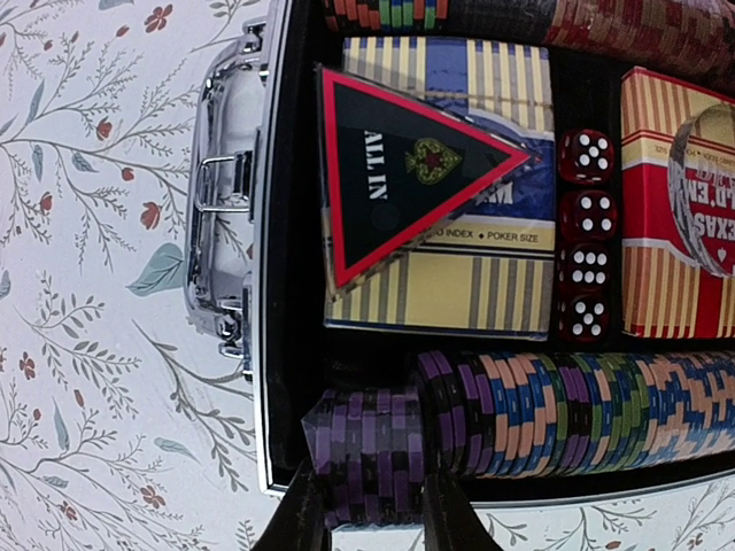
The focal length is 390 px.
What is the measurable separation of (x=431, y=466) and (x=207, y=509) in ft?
0.433

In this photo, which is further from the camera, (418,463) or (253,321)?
(253,321)

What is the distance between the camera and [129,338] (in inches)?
5.87

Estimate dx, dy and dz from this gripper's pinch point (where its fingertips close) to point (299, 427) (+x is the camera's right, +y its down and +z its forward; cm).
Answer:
(-2.3, -0.6, 1.8)

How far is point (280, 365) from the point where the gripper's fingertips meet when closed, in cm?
3.9

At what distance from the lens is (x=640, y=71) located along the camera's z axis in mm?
96

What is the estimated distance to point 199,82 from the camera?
14.1 cm

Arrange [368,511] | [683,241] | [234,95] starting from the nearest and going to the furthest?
[368,511] < [683,241] < [234,95]

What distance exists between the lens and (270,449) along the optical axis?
0.108 meters

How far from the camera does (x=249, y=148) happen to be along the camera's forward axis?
0.138 metres

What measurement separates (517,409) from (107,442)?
7.38 inches

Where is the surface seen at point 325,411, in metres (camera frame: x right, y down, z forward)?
(-0.010, 0.033, 0.088)

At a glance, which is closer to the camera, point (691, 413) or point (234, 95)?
point (691, 413)

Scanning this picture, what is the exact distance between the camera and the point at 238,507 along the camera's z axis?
0.483 feet

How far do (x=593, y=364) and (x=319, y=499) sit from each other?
84 millimetres

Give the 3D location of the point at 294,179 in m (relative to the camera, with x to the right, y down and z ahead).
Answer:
(-0.020, -0.026, 0.104)

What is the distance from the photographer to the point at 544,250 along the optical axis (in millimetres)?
102

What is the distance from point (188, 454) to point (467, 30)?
19.8 cm

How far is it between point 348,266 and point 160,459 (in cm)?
13.8

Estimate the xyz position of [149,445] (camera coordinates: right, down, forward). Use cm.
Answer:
(-10.2, 8.0, 15.1)

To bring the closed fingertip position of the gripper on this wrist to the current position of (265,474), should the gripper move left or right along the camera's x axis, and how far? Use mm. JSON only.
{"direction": "left", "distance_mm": 34}

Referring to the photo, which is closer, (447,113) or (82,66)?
(447,113)

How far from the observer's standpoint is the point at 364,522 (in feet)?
0.253

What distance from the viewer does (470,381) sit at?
98 millimetres

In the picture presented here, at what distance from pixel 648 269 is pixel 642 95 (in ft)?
0.186

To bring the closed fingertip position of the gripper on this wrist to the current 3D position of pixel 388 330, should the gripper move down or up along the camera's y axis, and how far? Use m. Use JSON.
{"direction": "up", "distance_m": 0.036}

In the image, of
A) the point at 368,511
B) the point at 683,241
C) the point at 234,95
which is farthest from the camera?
the point at 234,95
